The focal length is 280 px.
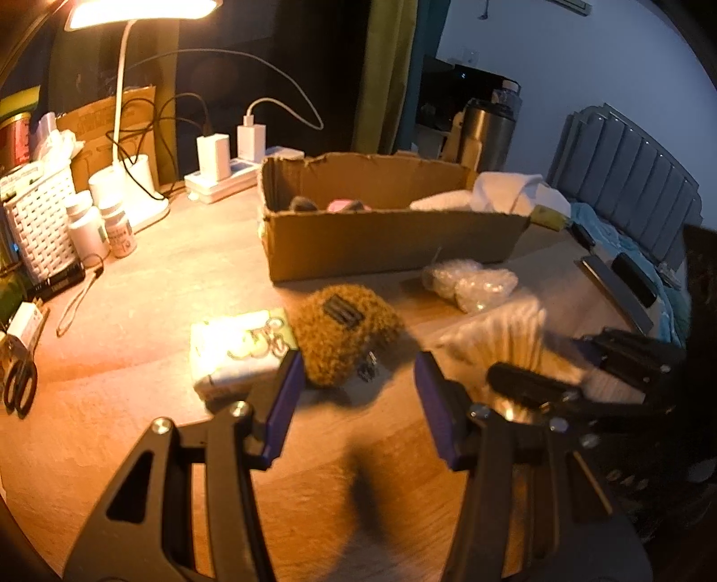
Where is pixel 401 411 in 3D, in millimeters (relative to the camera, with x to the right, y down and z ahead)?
(27, 73, 152)

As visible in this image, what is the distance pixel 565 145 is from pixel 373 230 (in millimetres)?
2109

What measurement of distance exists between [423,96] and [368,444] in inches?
64.56

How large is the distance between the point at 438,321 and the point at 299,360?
0.430 feet

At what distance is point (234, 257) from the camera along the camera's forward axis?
0.235m

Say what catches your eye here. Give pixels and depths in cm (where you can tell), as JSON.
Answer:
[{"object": "tissue pack", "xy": [237, 353], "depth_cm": 13.8}, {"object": "crinkled clear plastic bag", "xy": [468, 282]}, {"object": "lit desk lamp", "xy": [134, 188], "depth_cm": 23.5}, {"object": "cardboard box", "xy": [385, 241], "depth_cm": 21.0}, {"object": "white basket", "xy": [40, 219]}, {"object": "brown fuzzy pouch", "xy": [347, 338], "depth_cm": 15.6}]

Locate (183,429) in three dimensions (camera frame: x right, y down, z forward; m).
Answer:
(-0.056, 0.046, 0.068)

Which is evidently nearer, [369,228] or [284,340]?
[284,340]

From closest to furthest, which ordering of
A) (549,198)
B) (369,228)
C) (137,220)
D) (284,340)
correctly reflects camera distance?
(284,340) → (369,228) → (137,220) → (549,198)

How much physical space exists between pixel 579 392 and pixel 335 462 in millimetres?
128

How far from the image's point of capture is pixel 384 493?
11.4 centimetres

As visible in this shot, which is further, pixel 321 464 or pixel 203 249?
pixel 203 249

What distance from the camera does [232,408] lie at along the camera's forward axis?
0.253ft

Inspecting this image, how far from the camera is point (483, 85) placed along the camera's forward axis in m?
1.248

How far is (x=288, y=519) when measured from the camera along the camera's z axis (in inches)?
3.84

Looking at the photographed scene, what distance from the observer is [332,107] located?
2.721 feet

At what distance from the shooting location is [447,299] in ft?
0.754

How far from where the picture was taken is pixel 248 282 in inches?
8.46
